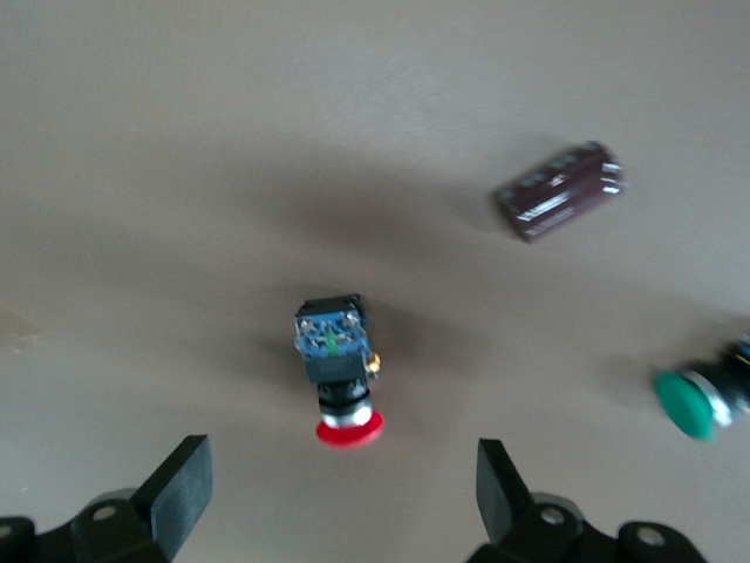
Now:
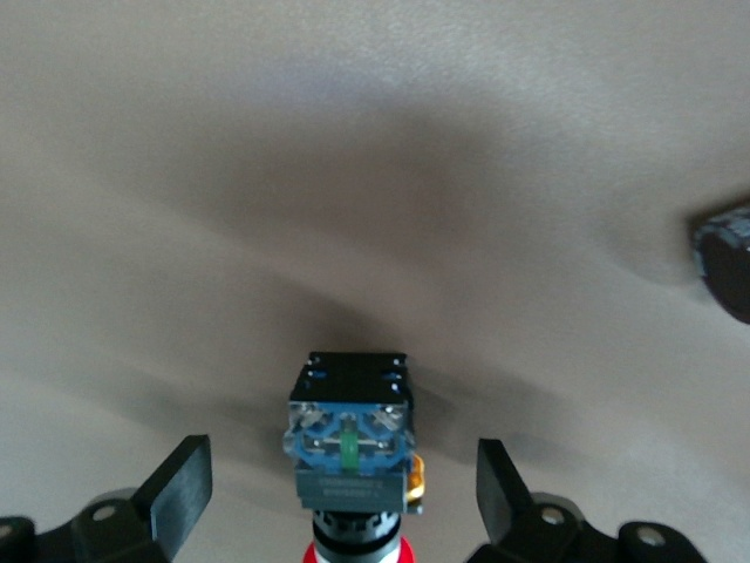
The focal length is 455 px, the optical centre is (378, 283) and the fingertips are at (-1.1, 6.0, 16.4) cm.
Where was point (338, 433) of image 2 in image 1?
[323, 334]
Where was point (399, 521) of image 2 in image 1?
[368, 390]
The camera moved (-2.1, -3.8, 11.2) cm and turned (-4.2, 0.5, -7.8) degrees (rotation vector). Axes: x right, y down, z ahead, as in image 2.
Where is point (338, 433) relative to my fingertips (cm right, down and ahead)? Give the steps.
In image 1: (323, 334)
Lens distortion: small
With the camera's turn undone = (323, 334) rotated by (4.2, -0.5, 7.8) degrees = (315, 292)
Shift in y = 292 - 433 = -141 px
Pixels from centre = 292 - 283 = 9 px
Depth = (focal length * move down - pixels from centre * move ahead) / shift = (455 * (-3.8) - 9 * 11.2) / (-141) = (-1729 - 100.8) / (-141) = -1829.8 / (-141) = 13.0 cm
Right of the camera = (x - centre x) * depth / focal length = (338 - 378) * 13.0 / 455 = -1.1 cm
Down from the camera = (y - centre y) * depth / focal length = (433 - 283) * 13.0 / 455 = 4.3 cm
From the fingertips = (right, down, depth) - fingertips = (-1.1, 4.3, 13.0) - (-1.1, 6.0, 16.4) = (0.0, -1.7, -3.4) cm
Between the fingers? no
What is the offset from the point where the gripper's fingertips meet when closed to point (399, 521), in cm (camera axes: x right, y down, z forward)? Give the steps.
In image 1: (368, 390)
Lens distortion: small
With the camera's turn undone = (368, 390) rotated by (4.2, -0.5, 7.8) degrees = (352, 353)
Shift in y = 353 - 521 = -168 px
Pixels from centre = 353 - 283 = 70 px
Depth = (focal length * move down - pixels from centre * move ahead) / shift = (455 * (-3.8) - 70 * 11.2) / (-168) = (-1729 - 784) / (-168) = -2513 / (-168) = 15.0 cm
Right of the camera = (x - centre x) * depth / focal length = (399 - 378) * 15.0 / 455 = 0.7 cm
Down from the camera = (y - centre y) * depth / focal length = (521 - 283) * 15.0 / 455 = 7.8 cm
From the fingertips = (right, down, depth) - fingertips = (0.7, 7.8, 15.0) - (-1.1, 6.0, 16.4) = (1.8, 1.8, -1.4) cm
Between the fingers? maybe
